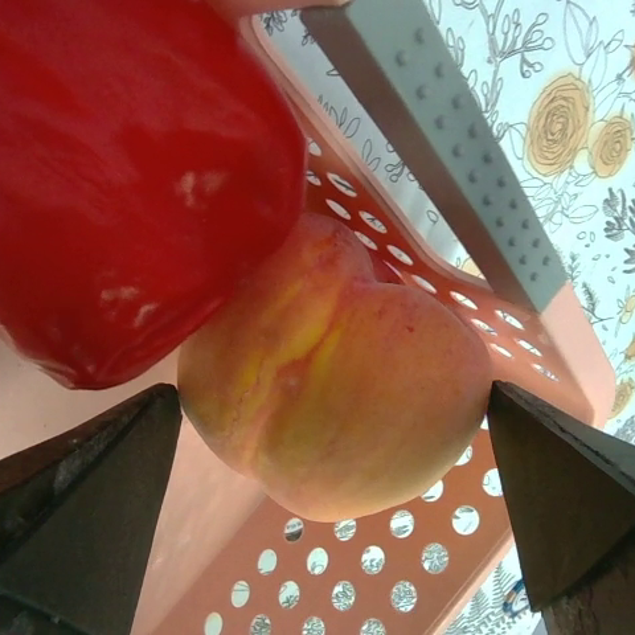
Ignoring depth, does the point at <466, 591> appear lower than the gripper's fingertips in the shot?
yes
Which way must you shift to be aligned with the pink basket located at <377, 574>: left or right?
right
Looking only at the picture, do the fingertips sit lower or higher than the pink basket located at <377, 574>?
higher
